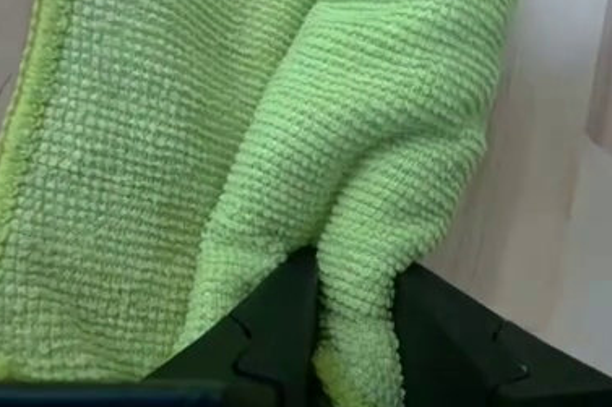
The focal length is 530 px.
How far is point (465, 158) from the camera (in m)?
0.098
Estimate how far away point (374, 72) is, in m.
0.098
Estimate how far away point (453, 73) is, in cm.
9.9
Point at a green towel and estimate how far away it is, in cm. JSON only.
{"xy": [226, 177], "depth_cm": 10.8}
